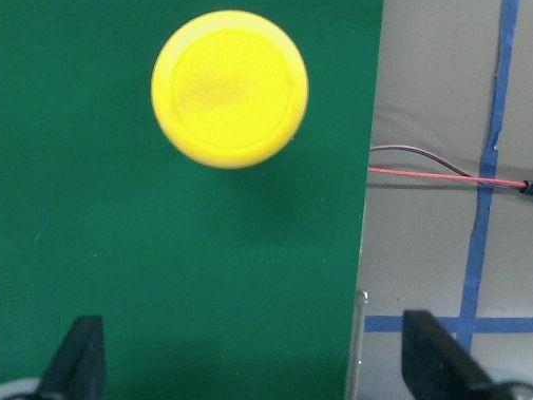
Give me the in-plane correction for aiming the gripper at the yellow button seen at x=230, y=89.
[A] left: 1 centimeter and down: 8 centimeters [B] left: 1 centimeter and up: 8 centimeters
[B]
